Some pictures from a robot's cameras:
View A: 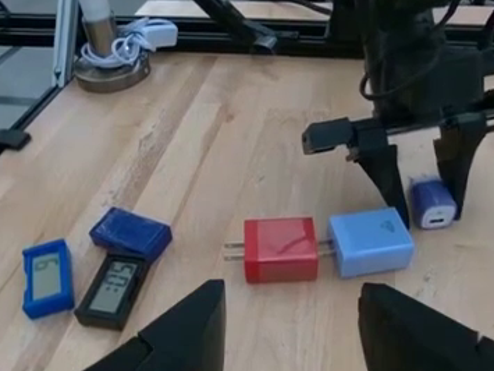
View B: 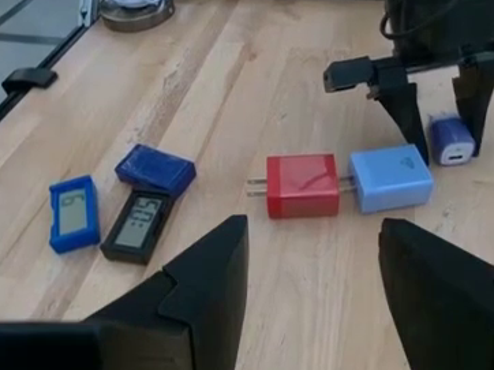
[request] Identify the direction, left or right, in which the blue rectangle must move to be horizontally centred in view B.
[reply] right
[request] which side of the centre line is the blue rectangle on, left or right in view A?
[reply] left
